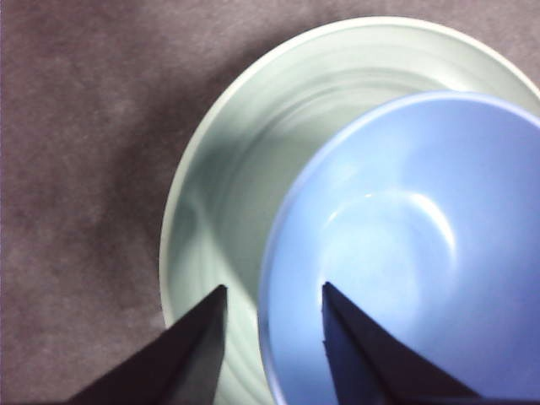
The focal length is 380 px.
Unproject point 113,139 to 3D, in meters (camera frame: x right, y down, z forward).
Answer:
(-0.068, -0.027, 0.161)

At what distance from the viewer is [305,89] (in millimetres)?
169

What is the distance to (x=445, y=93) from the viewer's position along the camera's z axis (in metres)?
0.13

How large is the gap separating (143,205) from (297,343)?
0.08m

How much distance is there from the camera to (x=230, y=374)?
6.09 inches

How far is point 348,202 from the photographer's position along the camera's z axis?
6.78 inches

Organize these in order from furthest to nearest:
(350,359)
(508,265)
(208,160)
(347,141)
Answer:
(508,265)
(208,160)
(347,141)
(350,359)

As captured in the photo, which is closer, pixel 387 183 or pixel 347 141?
pixel 347 141

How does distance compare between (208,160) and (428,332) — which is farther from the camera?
(428,332)

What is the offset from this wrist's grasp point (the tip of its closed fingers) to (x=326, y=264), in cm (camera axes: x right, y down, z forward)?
(2.1, -0.2, 4.6)

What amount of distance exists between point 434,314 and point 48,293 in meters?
0.17

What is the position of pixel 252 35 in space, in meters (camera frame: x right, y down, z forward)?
(-0.011, -0.077, 0.177)

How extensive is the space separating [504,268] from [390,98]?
0.306 ft

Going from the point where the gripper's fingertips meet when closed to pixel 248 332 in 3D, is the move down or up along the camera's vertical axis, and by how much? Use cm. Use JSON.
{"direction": "down", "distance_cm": 2.5}

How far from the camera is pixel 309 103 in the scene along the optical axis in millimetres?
173

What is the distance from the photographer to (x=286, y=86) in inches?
6.46

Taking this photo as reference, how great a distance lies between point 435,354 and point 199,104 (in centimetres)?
15.2

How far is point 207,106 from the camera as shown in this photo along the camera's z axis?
0.560ft

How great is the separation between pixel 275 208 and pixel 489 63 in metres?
0.12

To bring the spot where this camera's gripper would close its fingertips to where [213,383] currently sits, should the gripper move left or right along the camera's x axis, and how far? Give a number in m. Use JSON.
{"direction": "left", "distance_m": 0.018}

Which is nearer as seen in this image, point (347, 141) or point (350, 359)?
point (350, 359)

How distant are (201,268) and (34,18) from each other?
0.12 meters

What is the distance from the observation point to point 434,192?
0.571 feet

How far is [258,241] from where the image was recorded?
0.17 m

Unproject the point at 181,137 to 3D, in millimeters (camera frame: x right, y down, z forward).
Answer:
(-41, -29, 167)

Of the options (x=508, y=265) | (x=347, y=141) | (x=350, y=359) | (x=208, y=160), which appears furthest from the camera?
(x=508, y=265)

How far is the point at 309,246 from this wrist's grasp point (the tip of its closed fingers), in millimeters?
43
